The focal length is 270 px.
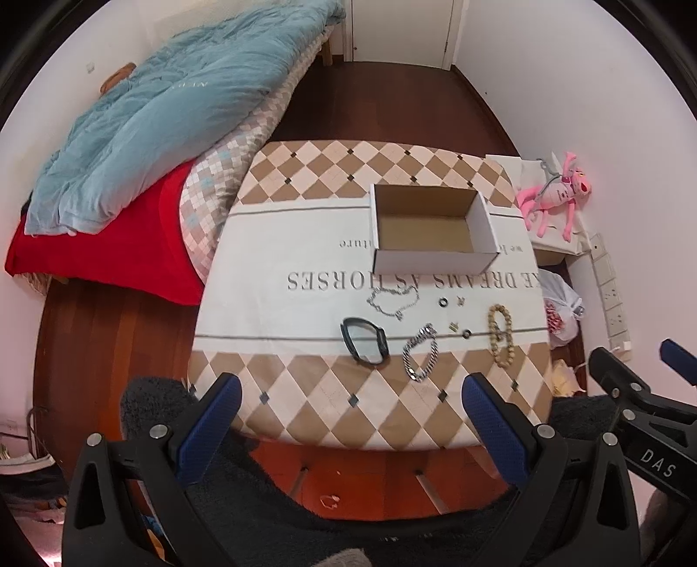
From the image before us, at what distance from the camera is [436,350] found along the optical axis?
35.8 cm

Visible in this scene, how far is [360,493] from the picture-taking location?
0.641 metres

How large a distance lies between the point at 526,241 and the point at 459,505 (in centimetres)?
79.6

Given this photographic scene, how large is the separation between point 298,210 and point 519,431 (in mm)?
456

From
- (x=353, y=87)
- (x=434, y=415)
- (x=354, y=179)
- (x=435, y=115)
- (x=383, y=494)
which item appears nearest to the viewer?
(x=434, y=415)

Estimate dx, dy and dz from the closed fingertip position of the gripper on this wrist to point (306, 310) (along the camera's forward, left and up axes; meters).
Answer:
(0.253, 0.065, 0.015)

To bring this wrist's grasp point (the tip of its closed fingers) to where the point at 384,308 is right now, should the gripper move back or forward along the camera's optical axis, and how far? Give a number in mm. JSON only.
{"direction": "forward", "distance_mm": 253}

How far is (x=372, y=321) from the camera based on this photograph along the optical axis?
37.7 centimetres

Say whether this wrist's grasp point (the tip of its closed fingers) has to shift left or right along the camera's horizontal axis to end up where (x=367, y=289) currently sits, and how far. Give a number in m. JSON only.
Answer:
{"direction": "right", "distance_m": 0.025}

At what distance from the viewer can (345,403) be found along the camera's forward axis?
335 mm

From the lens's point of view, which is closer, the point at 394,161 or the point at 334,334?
the point at 334,334

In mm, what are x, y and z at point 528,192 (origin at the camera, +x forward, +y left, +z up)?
(778, -659, 384)

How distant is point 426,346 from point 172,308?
3.101ft

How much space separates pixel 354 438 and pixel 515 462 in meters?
0.292

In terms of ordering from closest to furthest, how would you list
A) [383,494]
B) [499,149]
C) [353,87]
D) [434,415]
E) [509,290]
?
[434,415], [509,290], [383,494], [499,149], [353,87]

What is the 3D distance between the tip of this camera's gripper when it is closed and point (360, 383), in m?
0.229

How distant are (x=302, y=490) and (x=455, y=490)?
47.7 cm

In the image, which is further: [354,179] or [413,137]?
[413,137]

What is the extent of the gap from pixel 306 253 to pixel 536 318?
39.9 cm

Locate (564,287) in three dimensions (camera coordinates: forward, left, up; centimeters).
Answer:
(69.1, -72.2, 3.2)

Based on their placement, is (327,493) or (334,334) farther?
(327,493)

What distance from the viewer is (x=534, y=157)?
0.938 meters

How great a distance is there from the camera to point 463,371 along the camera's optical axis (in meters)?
0.347

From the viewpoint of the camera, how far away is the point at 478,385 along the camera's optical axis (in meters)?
0.096

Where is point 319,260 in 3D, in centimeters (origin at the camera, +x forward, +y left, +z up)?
(41.3, 4.9, 5.6)

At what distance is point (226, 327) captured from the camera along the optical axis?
0.374 metres

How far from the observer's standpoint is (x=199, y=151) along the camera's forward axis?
1.499ft
